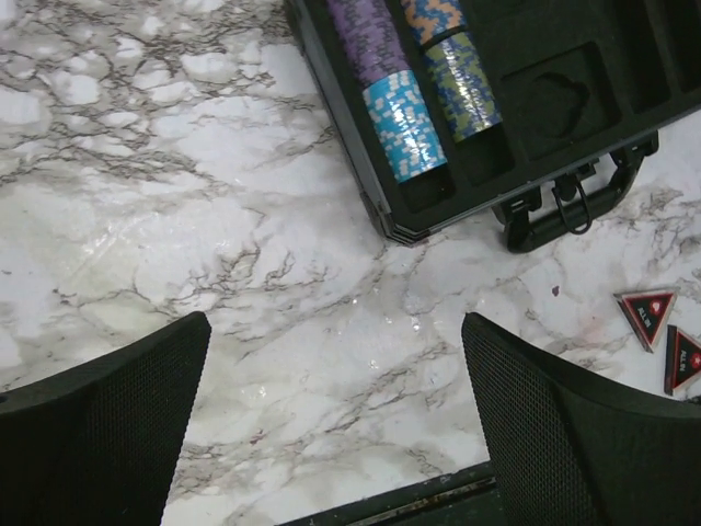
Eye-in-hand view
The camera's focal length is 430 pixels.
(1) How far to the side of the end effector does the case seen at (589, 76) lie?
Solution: 7.8 in to the right
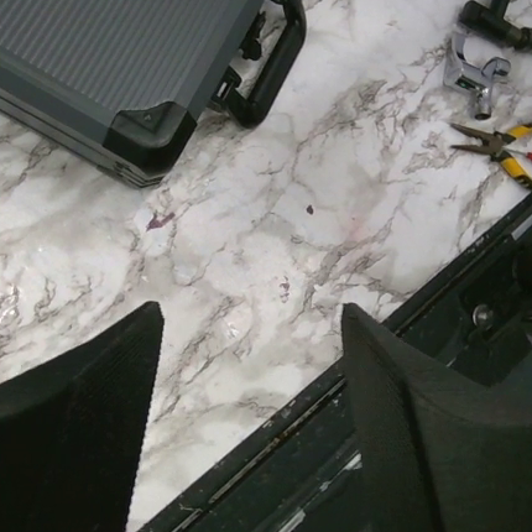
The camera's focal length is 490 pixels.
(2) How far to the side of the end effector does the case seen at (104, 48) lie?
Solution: 4.1 in to the left
